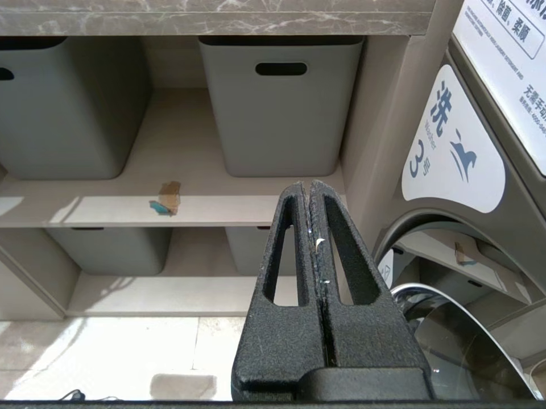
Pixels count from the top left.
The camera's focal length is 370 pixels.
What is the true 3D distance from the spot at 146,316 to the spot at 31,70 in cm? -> 72.0
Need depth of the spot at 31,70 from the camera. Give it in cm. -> 56.0
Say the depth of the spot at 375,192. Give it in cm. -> 55.2
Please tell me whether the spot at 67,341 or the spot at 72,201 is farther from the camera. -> spot at 67,341
